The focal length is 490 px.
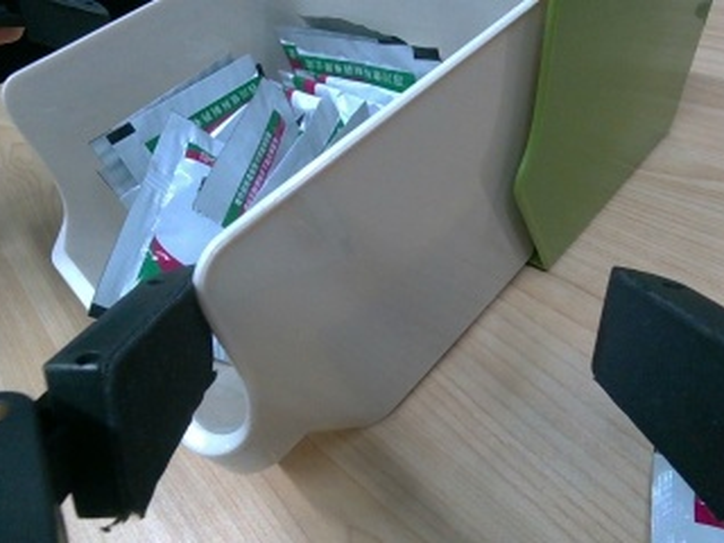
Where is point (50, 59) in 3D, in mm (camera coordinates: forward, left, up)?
(164, 106, 72)

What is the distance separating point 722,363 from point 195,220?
147 mm

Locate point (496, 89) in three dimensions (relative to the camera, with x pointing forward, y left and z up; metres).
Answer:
(0.127, -0.035, 0.047)

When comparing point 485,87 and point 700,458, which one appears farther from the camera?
point 485,87

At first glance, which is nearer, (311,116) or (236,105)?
(311,116)

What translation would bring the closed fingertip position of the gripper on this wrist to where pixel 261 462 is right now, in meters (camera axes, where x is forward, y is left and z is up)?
(0.011, 0.032, -0.042)

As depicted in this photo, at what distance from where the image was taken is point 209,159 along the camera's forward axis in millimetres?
181

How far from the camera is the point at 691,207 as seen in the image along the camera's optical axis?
0.218 meters

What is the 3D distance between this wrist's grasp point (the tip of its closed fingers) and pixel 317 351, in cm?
2.4

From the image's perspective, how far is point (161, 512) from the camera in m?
0.170

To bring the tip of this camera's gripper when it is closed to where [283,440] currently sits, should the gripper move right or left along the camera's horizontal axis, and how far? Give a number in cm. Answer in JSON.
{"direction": "left", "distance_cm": 2.8}

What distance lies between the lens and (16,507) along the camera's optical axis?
4.6 cm

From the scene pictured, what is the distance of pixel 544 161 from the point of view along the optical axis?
0.153 m

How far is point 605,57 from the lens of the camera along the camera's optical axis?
153 millimetres

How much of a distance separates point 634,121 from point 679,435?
0.166 metres

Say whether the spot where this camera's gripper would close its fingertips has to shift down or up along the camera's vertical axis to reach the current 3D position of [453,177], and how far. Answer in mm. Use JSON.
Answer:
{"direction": "up", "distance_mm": 32}

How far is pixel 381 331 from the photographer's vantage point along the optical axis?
0.145 metres

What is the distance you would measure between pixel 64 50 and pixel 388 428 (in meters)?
0.173

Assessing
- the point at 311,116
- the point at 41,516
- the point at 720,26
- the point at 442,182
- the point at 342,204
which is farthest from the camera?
the point at 720,26

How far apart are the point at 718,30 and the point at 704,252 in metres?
0.196

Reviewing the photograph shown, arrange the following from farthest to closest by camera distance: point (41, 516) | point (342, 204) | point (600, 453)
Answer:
point (600, 453) > point (342, 204) > point (41, 516)

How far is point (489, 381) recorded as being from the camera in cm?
18.1

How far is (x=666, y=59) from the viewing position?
19.9 centimetres

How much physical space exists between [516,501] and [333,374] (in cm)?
7.2

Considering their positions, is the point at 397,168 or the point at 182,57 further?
the point at 182,57

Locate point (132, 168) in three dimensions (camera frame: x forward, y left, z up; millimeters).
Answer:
(184, 87, 39)
